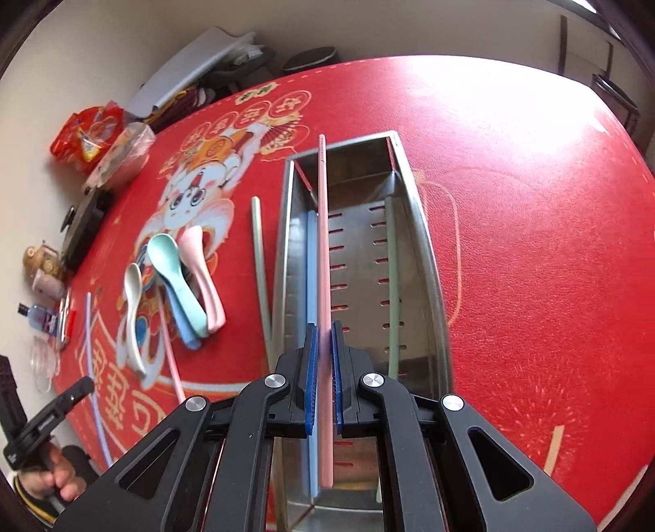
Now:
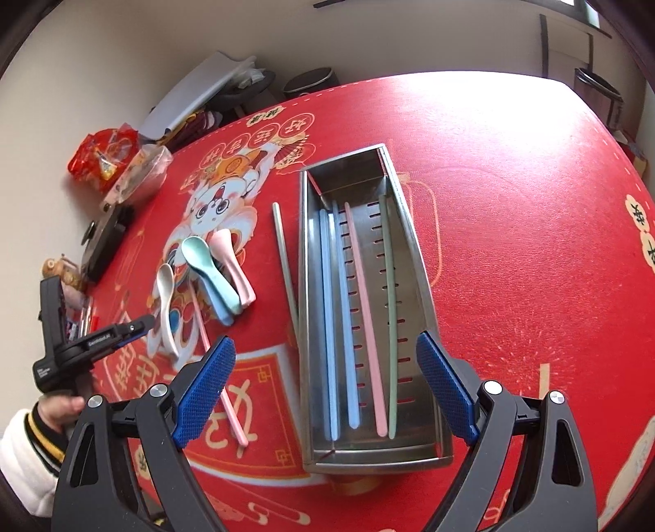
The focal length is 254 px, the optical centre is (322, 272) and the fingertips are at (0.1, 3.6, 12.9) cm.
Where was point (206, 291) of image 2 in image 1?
[171, 305]
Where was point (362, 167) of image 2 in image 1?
[366, 159]
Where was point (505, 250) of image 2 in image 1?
[537, 286]
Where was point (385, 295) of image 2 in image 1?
[385, 336]
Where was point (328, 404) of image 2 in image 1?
[307, 461]
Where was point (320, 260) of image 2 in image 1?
[304, 279]
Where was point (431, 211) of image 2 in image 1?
[451, 225]
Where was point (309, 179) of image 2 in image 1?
[297, 170]
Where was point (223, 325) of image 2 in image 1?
[188, 348]
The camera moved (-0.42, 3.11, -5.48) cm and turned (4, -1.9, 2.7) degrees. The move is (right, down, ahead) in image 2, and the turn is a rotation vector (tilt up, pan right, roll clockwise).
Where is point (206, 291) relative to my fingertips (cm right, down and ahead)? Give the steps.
Match in image 1: (171, 305)
Lens distortion: too large to triangulate
Estimated depth ~ 26.6 cm
Right of the camera ~ -13.2 cm
Down from the camera ~ 2.3 cm
Offset = (right, down, depth) - fingertips = (-13.2, 2.3, 26.6) - (0.1, 3.6, 12.9) = (-13.3, -1.3, 13.7) cm
Is that point where the fingertips would close? no
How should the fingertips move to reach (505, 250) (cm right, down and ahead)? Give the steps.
Match in image 1: (537, 286)
Lens distortion: too large to triangulate
Estimated depth ~ 18.1 cm
Right of the camera ~ 16.2 cm
Down from the camera ~ -1.9 cm
Offset = (right, down, depth) - fingertips = (16.2, -1.9, 18.1) - (0.1, 3.6, 12.9) = (16.1, -5.5, 5.2) cm
Is that point where the fingertips would close? no
